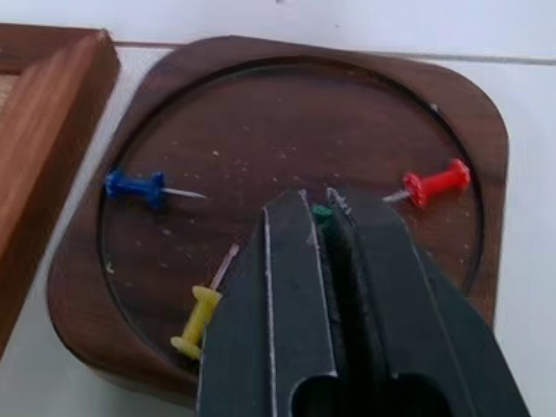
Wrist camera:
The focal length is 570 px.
Quick one: depth of the dark brown tray at column 455, row 121? 5.7 inches
Which sits further from the lens, the spot at column 104, row 101 or the spot at column 130, row 173? the spot at column 104, row 101
Tell me the distance from the camera to the spot at column 65, row 67. 6.2 inches
What's the camera's distance to the spot at column 239, row 280? 2.8 inches
Compute the depth of the spot at column 383, row 64 in camera coordinates. 6.1 inches
Range to the spot at column 181, row 322? 4.7 inches
how far away is the spot at column 33, row 233 from the camera in this shot 5.4 inches
